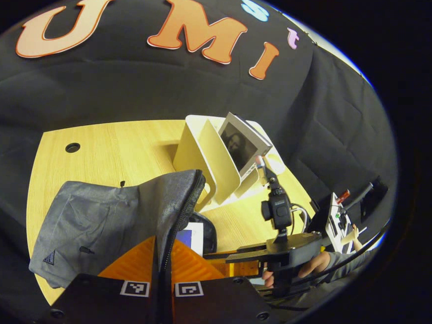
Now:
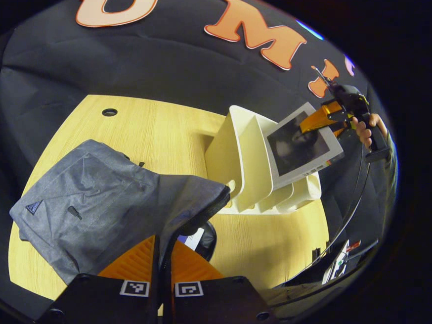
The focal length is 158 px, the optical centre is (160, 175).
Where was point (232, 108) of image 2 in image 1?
[187, 118]
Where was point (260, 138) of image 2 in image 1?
[218, 138]
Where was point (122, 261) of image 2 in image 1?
on the gripper
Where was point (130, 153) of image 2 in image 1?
[108, 182]
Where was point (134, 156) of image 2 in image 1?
[112, 183]
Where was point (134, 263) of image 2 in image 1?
on the gripper
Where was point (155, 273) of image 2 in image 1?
on the gripper
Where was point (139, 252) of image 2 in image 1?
on the gripper
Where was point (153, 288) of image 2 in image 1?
on the gripper
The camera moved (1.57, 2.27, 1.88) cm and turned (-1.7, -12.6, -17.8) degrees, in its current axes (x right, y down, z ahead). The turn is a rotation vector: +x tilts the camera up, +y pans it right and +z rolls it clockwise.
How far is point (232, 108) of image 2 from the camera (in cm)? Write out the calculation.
Match in image 1: (187, 118)
Lens distortion: too large to triangulate
Estimated depth ~ 15.4 cm
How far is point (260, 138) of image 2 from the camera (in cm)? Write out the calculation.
Match in image 1: (218, 138)
Lens distortion: too large to triangulate
Estimated depth ~ 15.3 cm
